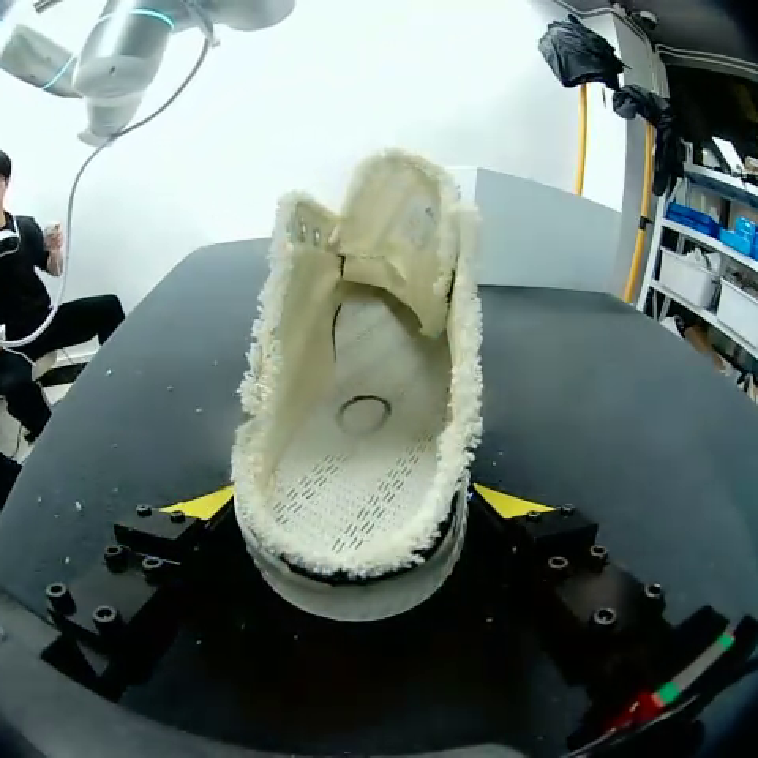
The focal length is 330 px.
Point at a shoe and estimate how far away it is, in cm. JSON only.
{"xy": [362, 387], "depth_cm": 16.8}
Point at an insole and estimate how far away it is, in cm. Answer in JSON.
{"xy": [354, 472], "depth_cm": 11.9}
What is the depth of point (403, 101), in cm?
117.5
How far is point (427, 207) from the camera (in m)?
0.152
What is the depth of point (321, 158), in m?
1.278
